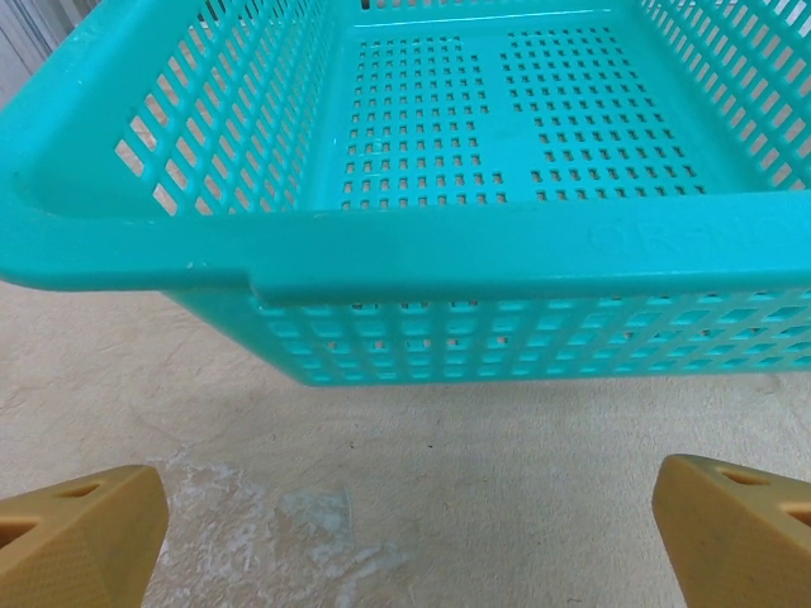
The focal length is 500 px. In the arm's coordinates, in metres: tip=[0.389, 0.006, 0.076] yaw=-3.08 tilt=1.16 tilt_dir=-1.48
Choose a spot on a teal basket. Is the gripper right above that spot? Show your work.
Teal basket: at (389, 190)
Where the gripper would land: (416, 559)
Gap right in the picture ≈ -0.010 m
Gap up in the picture ≈ 0.158 m
Picture right, in the arm's axes = (cos(yaw), sin(yaw)) = (cos(-3.08), sin(-3.08)) = (-0.998, -0.062)
Picture up, in the arm's axes = (-sin(yaw), cos(yaw)) = (0.062, -0.998)
Move = gap right * picture right + gap up * picture up = -0.010 * (-0.998, -0.062) + 0.158 * (0.062, -0.998) = (0.020, -0.157) m
Target = tip + move = (0.389, 0.006) + (0.020, -0.157) = (0.409, -0.151) m
Length of the move = sqrt(0.020^2 + (-0.157)^2) = 0.158 m
Lined up (within 0.02 m)? 0.158 >= 0.02, so no
